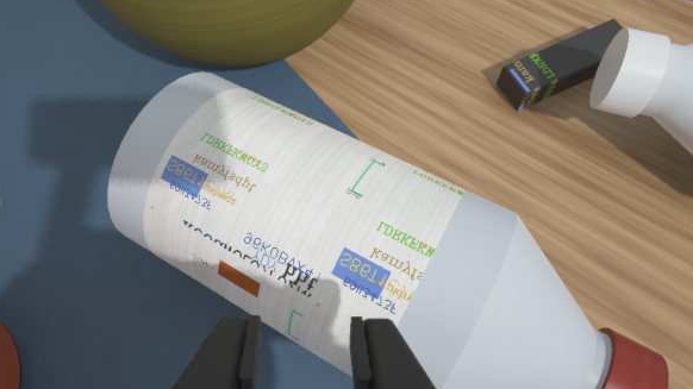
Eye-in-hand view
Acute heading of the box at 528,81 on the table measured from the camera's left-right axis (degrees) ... 26
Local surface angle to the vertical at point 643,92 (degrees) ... 29
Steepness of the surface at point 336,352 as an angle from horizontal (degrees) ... 68
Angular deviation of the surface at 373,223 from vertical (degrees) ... 87
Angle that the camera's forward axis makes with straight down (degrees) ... 23
